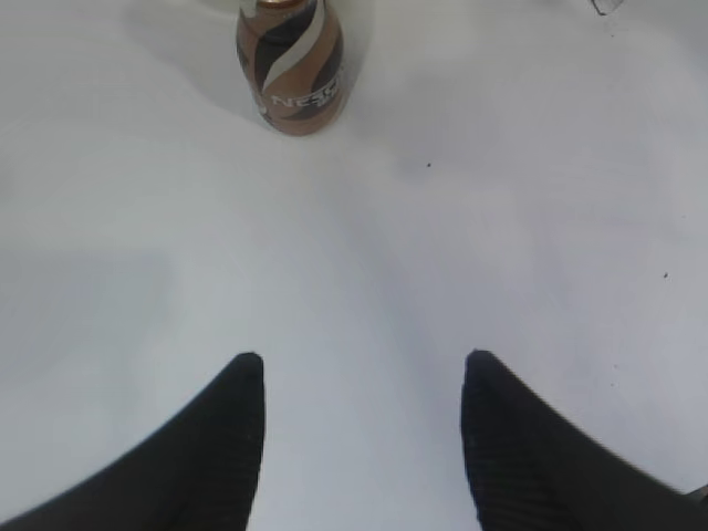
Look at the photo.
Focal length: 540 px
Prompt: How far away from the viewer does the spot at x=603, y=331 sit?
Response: 350 mm.

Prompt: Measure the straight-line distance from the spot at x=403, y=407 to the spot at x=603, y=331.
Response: 137 mm.

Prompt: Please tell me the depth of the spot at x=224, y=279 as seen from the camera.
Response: 346 mm.

